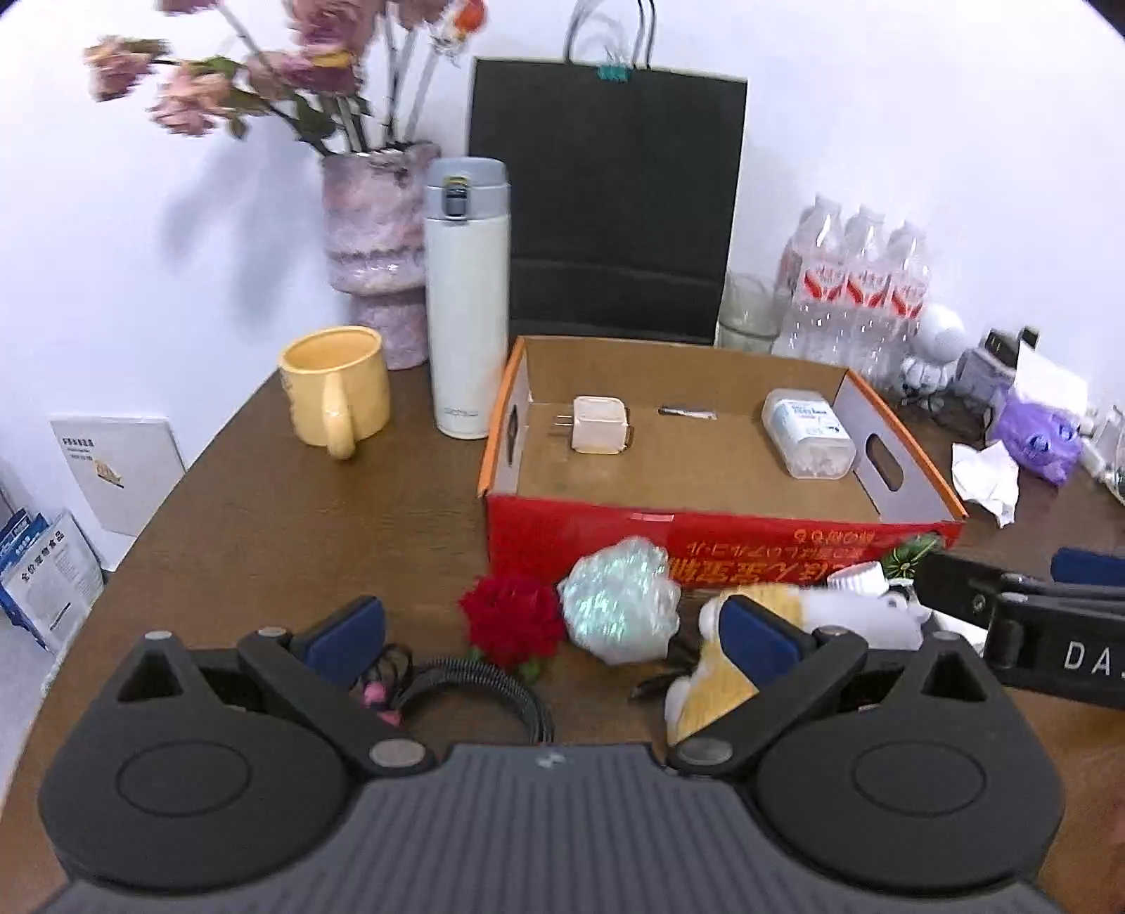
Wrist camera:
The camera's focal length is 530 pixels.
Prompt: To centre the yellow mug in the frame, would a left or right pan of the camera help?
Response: left

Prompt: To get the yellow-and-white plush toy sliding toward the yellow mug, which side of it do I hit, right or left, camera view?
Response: right

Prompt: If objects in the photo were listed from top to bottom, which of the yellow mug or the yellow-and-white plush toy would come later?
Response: the yellow-and-white plush toy

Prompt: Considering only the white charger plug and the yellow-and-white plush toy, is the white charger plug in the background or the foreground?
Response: the background

